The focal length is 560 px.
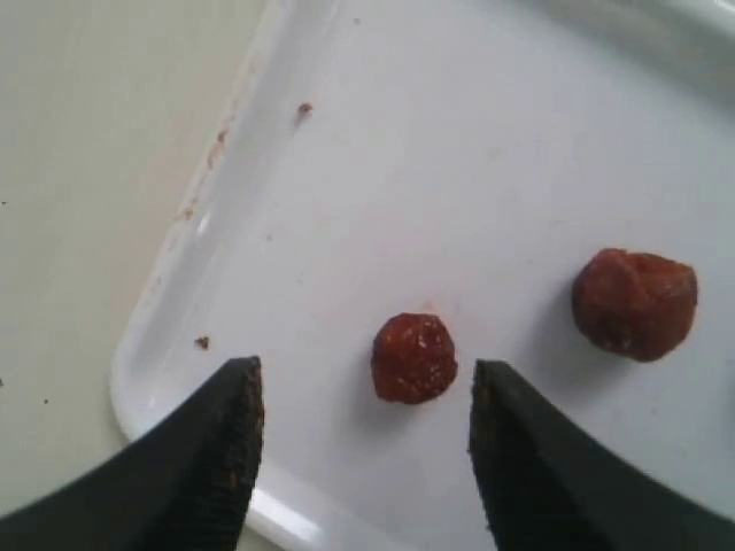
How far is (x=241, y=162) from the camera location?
16.6cm

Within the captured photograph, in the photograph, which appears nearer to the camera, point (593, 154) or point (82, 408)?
point (593, 154)

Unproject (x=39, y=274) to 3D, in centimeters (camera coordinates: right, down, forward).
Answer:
(-11.1, 0.9, 19.4)

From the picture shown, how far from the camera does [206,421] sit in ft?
0.289

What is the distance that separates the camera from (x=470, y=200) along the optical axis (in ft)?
0.520

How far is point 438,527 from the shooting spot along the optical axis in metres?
0.179

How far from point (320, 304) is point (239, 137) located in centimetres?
5.5

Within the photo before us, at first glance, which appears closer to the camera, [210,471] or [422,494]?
[210,471]

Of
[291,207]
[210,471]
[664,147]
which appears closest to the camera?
[210,471]

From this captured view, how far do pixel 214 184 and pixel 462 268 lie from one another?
77 millimetres

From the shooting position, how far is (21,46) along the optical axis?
18.0 cm

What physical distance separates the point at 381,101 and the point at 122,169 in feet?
0.282

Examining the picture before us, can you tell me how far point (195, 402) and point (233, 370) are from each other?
1.3cm

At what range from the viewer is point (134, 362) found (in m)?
0.184

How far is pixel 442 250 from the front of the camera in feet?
0.533

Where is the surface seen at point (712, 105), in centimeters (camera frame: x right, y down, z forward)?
(8.6, -3.6, 14.2)

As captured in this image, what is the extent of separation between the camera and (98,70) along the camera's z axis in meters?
0.176

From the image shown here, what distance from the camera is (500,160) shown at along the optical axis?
0.155 meters

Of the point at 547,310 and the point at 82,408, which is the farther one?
the point at 82,408

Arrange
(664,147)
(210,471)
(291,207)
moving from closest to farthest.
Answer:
(210,471) → (664,147) → (291,207)

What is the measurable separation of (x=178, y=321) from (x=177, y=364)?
0.015 meters

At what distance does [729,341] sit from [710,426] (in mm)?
25

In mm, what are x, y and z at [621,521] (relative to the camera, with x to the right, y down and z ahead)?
(29, 31, 65)
